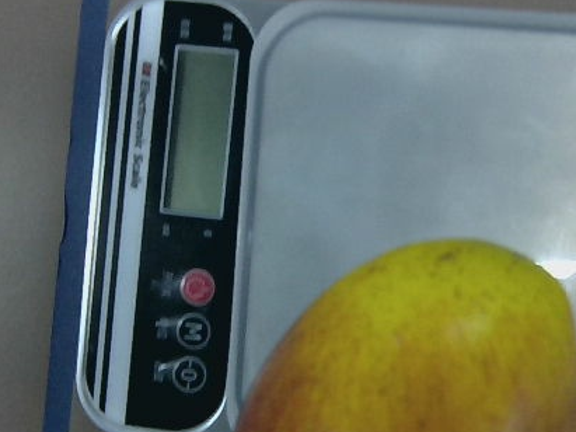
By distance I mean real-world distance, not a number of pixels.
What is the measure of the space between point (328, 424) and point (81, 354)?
0.483 ft

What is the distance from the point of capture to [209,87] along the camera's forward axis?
0.219 meters

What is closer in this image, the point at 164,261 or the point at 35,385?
the point at 164,261

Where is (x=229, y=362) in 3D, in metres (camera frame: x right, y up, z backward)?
(-0.018, -0.046, -0.206)

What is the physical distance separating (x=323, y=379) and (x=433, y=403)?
0.018 meters

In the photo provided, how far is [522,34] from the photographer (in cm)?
19.4

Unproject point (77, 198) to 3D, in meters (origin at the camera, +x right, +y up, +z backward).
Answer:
(-0.077, 0.006, -0.246)

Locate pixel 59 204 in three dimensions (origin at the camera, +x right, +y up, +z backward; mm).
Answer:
(-84, 4, -247)

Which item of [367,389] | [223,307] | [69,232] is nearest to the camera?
[367,389]

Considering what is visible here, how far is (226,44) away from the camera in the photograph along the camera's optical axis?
218 mm

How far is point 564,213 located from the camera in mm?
192

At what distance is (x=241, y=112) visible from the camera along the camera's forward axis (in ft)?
0.711

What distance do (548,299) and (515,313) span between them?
17 millimetres

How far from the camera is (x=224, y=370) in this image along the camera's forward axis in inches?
8.61

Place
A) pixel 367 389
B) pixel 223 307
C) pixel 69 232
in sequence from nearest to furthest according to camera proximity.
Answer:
pixel 367 389 < pixel 223 307 < pixel 69 232

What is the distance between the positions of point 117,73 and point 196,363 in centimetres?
10.1

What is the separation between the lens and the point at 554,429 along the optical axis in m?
0.106

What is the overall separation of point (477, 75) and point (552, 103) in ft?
0.080

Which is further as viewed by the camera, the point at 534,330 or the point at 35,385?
the point at 35,385

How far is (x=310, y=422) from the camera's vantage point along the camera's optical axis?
10.2 cm

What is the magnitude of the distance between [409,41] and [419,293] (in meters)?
0.114

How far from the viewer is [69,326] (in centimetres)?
24.7

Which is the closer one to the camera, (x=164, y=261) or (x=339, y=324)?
(x=339, y=324)
